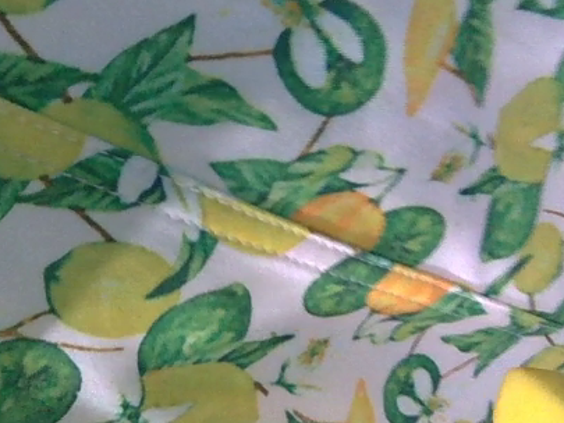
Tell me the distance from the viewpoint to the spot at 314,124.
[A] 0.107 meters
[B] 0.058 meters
[A] 0.107 meters
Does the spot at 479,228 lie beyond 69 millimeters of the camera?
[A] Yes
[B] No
[A] Yes
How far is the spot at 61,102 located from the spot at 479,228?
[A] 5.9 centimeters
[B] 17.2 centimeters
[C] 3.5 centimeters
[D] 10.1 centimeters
[D] 10.1 centimeters
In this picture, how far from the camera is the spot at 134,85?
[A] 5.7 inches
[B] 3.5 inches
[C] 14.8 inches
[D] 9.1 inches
[B] 3.5 inches
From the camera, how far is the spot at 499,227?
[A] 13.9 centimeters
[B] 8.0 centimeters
[A] 13.9 centimeters
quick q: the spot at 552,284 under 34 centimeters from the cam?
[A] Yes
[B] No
[A] Yes
